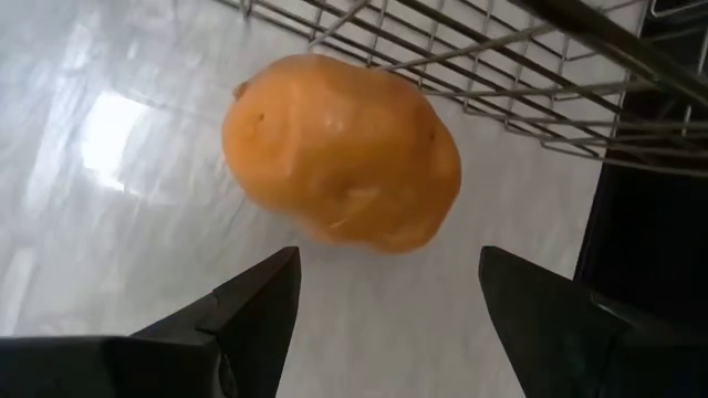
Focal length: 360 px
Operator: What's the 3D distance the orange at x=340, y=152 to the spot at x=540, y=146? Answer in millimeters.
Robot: Looks like 172 millimeters.
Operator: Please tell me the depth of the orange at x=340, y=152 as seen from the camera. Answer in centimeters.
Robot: About 10.5 centimeters from the camera.
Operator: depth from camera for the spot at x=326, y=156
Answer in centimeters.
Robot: Roughly 10.5 centimeters.
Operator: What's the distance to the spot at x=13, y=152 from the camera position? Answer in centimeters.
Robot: 13.1 centimeters.
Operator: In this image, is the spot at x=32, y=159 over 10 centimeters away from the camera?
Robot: Yes.
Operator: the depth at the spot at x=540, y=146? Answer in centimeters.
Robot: Somewhere near 22.5 centimeters.
